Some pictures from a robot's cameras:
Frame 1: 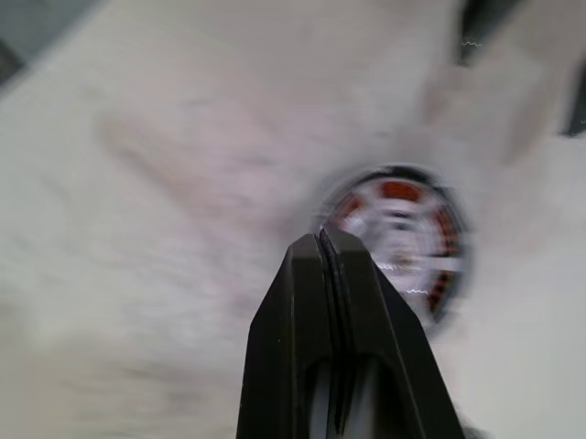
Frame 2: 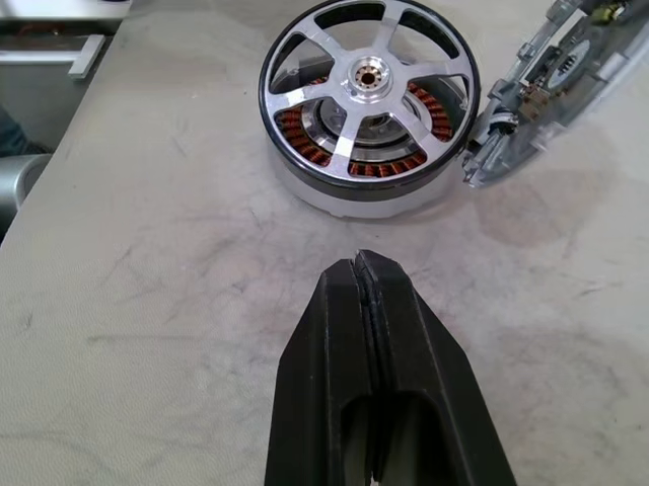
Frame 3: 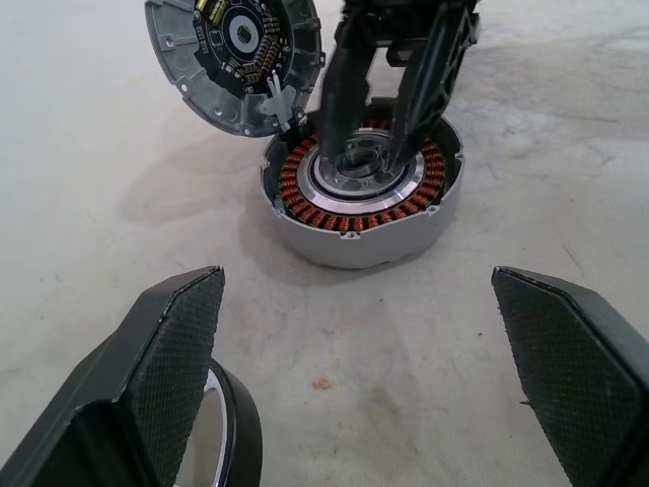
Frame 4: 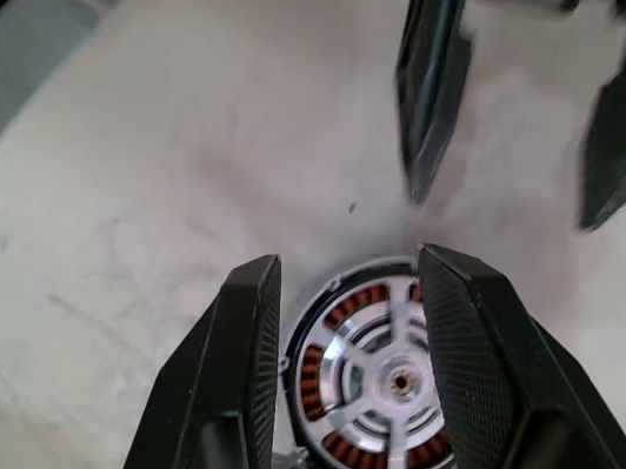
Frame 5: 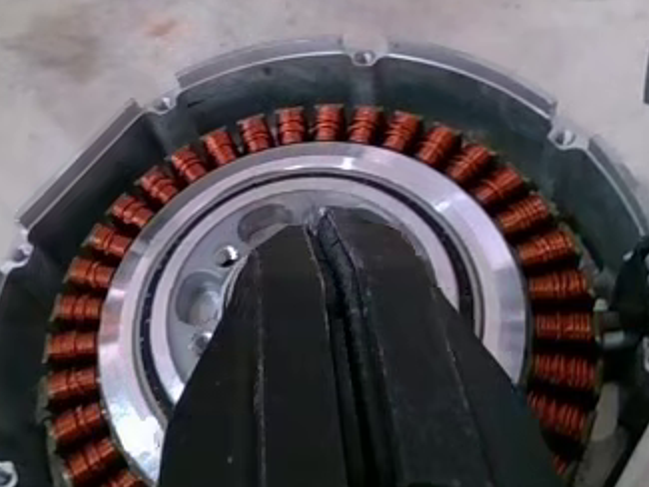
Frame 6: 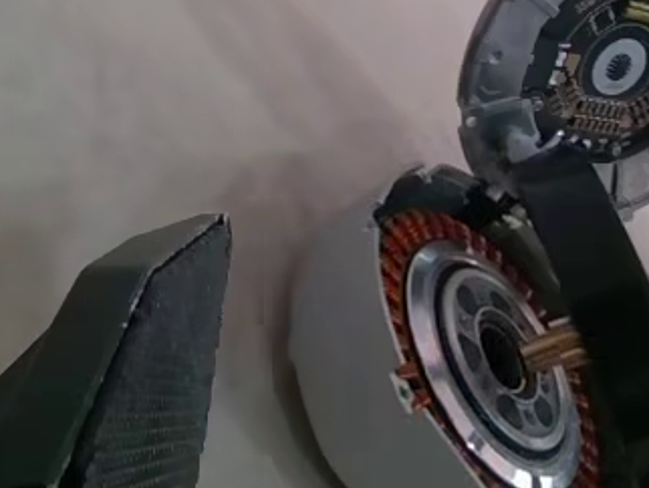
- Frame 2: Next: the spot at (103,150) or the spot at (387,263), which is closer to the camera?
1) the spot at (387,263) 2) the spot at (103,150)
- 1) the spot at (387,263)
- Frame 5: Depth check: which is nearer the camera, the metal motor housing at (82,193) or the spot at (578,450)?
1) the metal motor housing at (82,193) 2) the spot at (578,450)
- 2) the spot at (578,450)
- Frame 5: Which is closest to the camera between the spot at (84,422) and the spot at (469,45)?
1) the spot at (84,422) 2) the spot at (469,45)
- 1) the spot at (84,422)
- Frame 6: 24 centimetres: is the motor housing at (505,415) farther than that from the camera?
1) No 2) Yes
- 1) No
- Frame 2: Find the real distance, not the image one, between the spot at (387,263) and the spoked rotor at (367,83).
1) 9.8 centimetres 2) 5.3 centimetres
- 1) 9.8 centimetres
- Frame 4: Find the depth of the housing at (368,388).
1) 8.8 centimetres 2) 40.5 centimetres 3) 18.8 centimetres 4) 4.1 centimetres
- 3) 18.8 centimetres
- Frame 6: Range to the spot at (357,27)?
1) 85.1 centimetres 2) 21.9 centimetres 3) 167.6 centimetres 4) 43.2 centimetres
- 2) 21.9 centimetres
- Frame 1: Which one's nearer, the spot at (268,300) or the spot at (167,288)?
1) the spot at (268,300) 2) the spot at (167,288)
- 1) the spot at (268,300)
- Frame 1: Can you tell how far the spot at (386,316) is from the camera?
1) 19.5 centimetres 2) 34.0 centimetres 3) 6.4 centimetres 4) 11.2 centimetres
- 3) 6.4 centimetres
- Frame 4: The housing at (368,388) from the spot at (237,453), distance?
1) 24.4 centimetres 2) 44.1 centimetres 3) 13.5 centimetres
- 3) 13.5 centimetres
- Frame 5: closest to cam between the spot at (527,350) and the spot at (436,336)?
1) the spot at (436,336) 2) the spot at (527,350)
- 1) the spot at (436,336)
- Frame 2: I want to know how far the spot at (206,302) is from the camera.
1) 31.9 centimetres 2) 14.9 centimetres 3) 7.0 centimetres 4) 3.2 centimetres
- 2) 14.9 centimetres
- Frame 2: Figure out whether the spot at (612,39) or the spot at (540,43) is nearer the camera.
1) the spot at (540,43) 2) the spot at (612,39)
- 2) the spot at (612,39)
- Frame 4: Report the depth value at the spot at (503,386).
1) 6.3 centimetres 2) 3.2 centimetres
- 1) 6.3 centimetres
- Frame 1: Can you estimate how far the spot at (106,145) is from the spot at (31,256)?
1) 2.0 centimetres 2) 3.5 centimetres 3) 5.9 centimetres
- 3) 5.9 centimetres
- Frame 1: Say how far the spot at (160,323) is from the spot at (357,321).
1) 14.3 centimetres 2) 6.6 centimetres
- 1) 14.3 centimetres
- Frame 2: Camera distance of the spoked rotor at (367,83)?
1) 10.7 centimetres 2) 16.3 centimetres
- 2) 16.3 centimetres
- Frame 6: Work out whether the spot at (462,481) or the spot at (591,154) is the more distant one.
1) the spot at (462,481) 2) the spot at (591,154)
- 2) the spot at (591,154)
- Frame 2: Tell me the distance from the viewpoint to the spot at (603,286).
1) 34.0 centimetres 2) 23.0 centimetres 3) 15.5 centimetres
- 3) 15.5 centimetres
